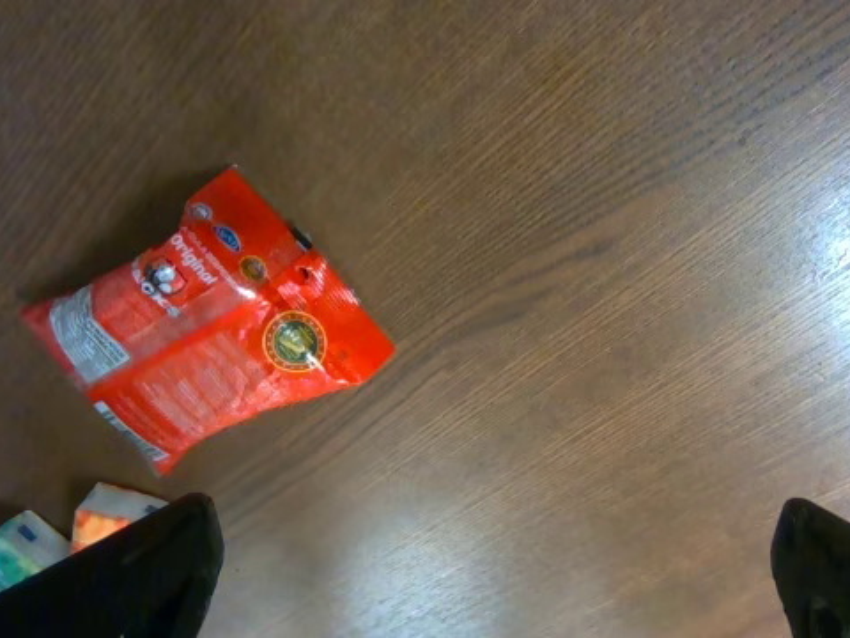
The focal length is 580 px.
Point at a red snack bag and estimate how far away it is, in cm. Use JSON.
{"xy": [222, 330], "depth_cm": 25.5}
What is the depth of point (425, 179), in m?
0.256
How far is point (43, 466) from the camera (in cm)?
34.8
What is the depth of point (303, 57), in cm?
24.1
